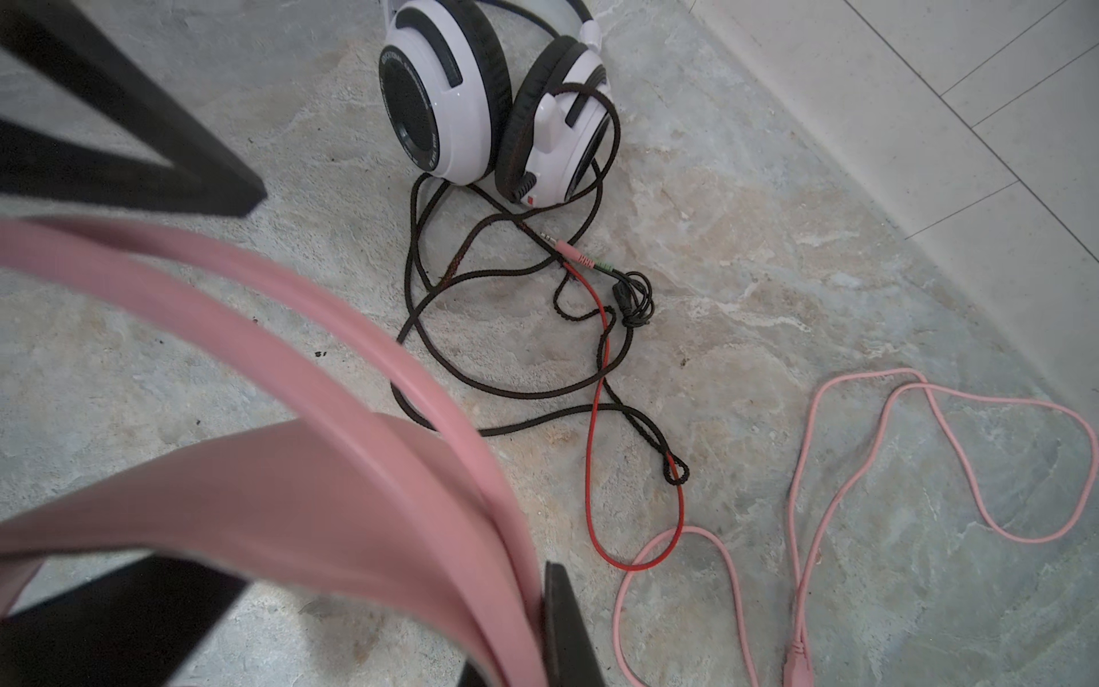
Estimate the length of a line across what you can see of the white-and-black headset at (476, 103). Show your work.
Actual size ≈ 14.3 cm
Edges: (384, 103), (600, 103)
Size in pixels = 600 − 384 = 216 px
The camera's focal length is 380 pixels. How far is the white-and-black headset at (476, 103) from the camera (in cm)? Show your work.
Distance from the camera = focal length × actual size / size in pixels = 380 × 14.3 / 216 = 25.2 cm
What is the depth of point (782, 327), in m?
0.345
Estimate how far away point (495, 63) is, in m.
0.228
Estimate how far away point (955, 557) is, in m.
0.331
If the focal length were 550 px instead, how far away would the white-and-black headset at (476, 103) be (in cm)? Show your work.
Distance from the camera = focal length × actual size / size in pixels = 550 × 14.3 / 216 = 36.4 cm
